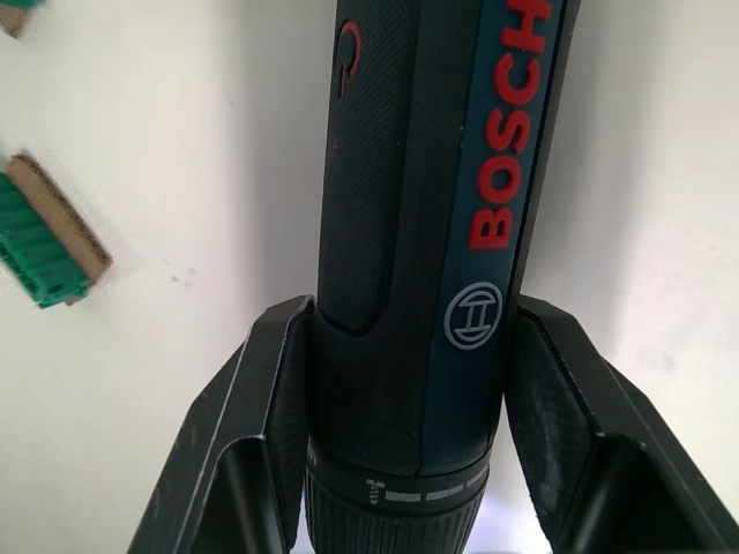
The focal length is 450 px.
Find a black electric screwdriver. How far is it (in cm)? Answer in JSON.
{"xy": [445, 85], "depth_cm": 6.1}
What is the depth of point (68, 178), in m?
0.153
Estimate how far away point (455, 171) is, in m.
0.064
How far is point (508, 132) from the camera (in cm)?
6.5
